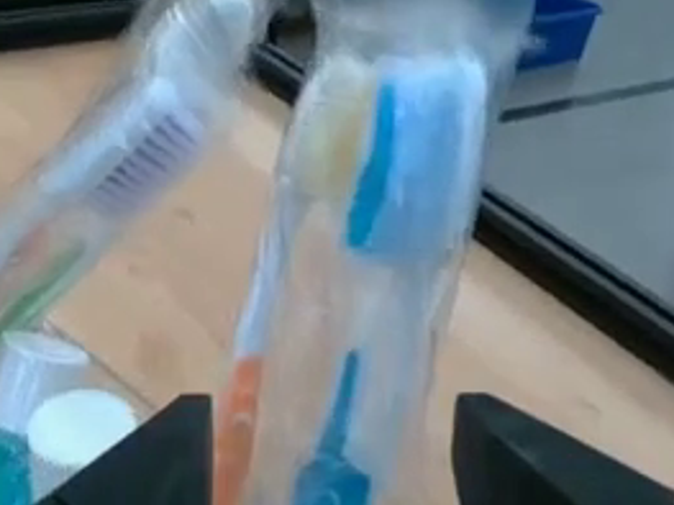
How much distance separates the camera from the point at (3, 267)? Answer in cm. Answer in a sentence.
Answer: From where the picture was taken, the point at (3, 267) is about 17.7 cm away.
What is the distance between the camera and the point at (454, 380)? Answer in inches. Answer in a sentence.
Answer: From where the picture was taken, the point at (454, 380) is about 13.4 in away.
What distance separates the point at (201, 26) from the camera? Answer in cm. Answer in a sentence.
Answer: In camera coordinates, the point at (201, 26) has a depth of 15.4 cm.
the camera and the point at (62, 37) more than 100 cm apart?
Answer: No
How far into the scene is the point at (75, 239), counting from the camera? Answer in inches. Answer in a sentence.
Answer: From the viewpoint of this photo, the point at (75, 239) is 6.9 in away.
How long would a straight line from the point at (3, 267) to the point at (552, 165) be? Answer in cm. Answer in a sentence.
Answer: The estimated distance from the point at (552, 165) to the point at (3, 267) is 242.2 cm.
